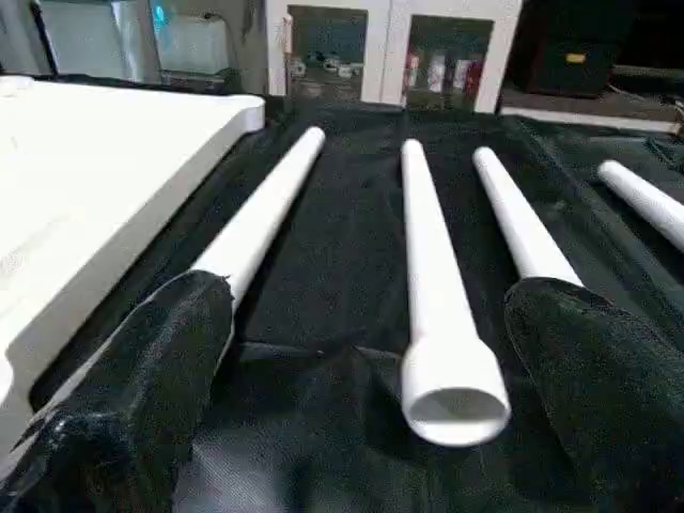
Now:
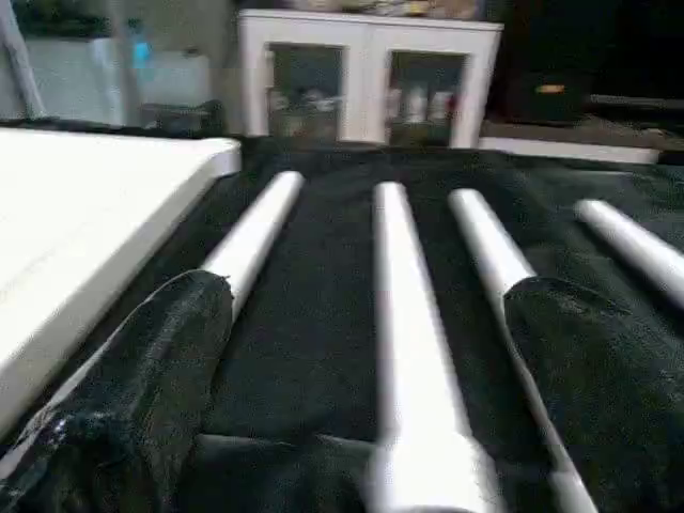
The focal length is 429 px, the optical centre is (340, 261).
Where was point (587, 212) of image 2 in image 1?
[605, 174]
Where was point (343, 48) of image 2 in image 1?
[362, 13]
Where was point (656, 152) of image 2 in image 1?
[679, 124]
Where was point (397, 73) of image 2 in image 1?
[416, 40]
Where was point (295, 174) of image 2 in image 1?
[321, 131]
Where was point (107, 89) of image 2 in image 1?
[125, 53]
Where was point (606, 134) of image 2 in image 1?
[629, 106]
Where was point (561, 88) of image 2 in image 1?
[585, 57]
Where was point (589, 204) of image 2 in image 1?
[608, 167]
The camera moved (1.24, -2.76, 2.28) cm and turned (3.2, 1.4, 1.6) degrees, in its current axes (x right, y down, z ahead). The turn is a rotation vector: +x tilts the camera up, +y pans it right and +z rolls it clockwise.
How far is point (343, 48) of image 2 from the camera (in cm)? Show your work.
In image 1: (362, 13)
Lens distortion: small
Corrected for the turn = (362, 13) rotated by (-3.2, -1.4, -1.6) degrees = (345, 44)
Disparity in y = 44 - 48 = -4 px, too small to triangulate
Estimated depth ~ 120.4 cm
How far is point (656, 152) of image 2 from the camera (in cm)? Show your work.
In image 1: (679, 124)
Lens distortion: small
Corrected for the turn = (679, 124) rotated by (-3.2, -1.4, -1.6) degrees = (653, 143)
Disparity in y = 143 - 152 = -9 px, too small to triangulate
Estimated depth ~ 134.5 cm
